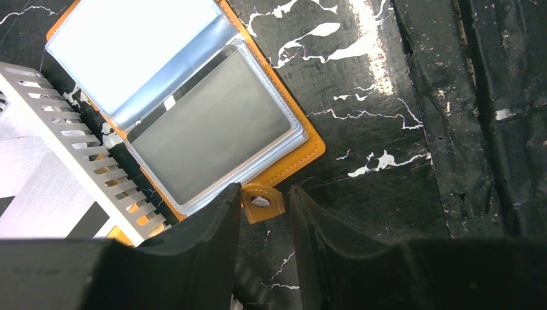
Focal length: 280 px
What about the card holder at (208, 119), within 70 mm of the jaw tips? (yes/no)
Yes.
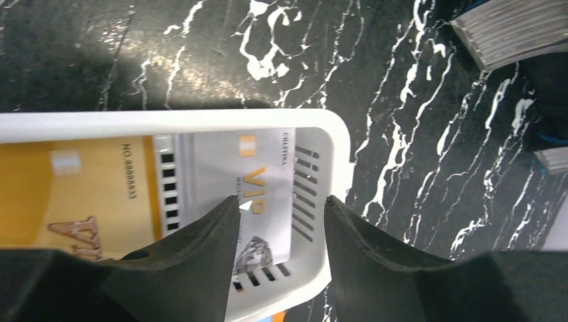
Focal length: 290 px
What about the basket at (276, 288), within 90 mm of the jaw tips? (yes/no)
Yes.
